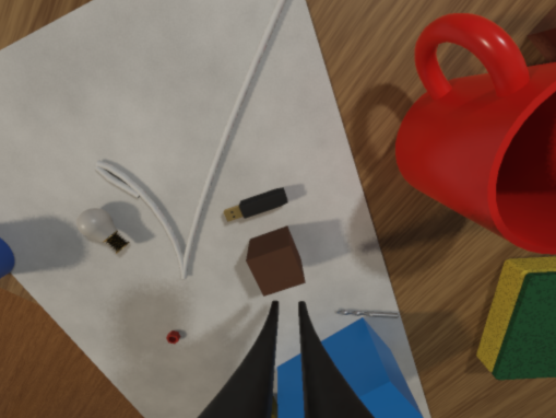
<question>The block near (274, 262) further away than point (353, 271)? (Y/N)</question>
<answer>N</answer>
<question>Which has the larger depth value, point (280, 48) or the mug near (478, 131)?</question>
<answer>Point (280, 48) is the more distant one.</answer>
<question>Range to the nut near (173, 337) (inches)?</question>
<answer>9.1 in, roughly.</answer>
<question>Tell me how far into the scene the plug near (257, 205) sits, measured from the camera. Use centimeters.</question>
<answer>Roughly 17.5 cm from the viewpoint.</answer>
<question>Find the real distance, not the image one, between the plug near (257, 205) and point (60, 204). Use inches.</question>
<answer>Somewhere around 5.5 in.</answer>
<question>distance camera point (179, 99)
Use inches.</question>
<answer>Roughly 6.4 in.</answer>
